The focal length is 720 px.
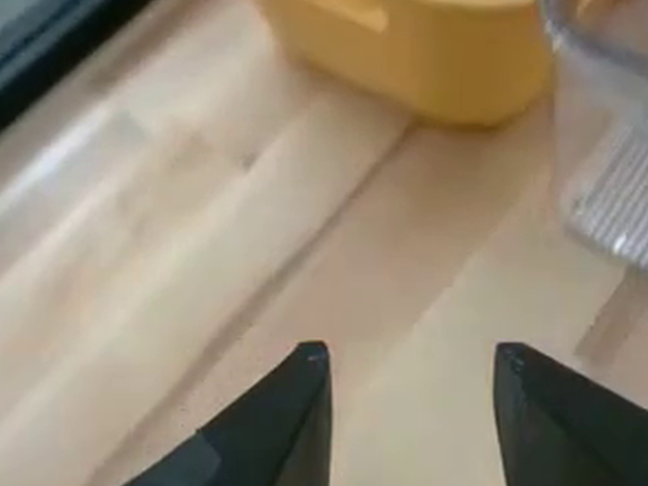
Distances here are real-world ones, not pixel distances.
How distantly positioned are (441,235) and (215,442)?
18.3 centimetres

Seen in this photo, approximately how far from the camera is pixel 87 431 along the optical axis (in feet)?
0.770

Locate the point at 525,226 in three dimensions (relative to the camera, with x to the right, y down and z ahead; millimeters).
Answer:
(69, -6, 243)

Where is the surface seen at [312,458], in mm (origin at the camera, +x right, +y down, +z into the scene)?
(-1, 25, 83)

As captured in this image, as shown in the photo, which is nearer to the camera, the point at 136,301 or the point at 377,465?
the point at 377,465

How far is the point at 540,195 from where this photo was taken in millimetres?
248

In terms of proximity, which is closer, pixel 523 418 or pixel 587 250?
pixel 523 418

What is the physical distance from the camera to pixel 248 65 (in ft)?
0.970

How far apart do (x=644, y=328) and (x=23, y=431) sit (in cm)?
20.4

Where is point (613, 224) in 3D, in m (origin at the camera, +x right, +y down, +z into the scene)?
(0.098, -0.006, 0.238)

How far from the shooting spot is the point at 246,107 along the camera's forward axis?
28.6 cm

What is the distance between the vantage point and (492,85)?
0.230 metres

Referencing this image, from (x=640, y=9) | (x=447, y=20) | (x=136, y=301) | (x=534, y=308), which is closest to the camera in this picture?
(x=447, y=20)

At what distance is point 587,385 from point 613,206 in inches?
6.65

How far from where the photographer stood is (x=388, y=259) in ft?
0.807

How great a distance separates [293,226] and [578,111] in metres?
0.113

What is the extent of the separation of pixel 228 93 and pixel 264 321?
0.329ft

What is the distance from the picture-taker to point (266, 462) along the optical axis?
0.069 meters

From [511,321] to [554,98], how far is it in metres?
0.090

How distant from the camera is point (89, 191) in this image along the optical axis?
0.279 meters

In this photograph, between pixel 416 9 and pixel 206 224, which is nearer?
pixel 416 9

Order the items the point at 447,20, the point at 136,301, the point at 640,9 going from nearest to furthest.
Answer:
the point at 447,20, the point at 136,301, the point at 640,9

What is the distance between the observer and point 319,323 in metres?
0.239
